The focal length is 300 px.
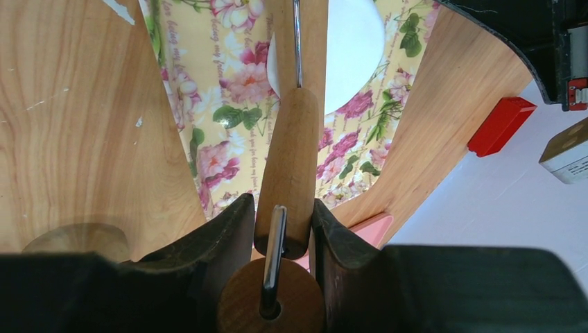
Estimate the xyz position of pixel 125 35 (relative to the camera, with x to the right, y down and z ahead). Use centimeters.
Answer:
(-8.4, -6.5, 15.0)

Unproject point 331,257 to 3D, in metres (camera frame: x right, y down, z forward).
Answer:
(0.011, 0.024, 0.077)

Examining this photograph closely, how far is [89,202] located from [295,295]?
7.23 inches

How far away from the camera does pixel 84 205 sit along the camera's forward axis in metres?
0.202

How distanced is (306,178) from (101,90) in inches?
4.79

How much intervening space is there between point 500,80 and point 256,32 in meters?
0.402

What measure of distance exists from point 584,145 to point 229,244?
234mm

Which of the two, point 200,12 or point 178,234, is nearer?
point 200,12

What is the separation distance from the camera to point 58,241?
0.202 meters

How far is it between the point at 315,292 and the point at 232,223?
1.50 inches

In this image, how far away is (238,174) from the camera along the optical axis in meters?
0.257

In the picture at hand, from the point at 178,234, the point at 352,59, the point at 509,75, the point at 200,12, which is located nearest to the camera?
the point at 200,12

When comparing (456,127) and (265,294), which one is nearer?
(265,294)

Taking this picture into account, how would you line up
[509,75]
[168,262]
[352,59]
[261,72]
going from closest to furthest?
[168,262], [261,72], [352,59], [509,75]

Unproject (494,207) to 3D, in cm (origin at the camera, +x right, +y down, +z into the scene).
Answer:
(37.2, 7.9, 53.8)

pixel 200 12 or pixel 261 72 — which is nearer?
pixel 200 12

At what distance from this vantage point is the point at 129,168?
0.660ft

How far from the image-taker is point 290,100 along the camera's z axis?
0.177 m

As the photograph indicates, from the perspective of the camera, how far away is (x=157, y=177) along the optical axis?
8.62 inches

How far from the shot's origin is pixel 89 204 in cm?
20.3

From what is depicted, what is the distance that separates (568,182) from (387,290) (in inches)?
9.90

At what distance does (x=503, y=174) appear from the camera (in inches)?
20.89

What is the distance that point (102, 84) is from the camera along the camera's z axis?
0.521 ft
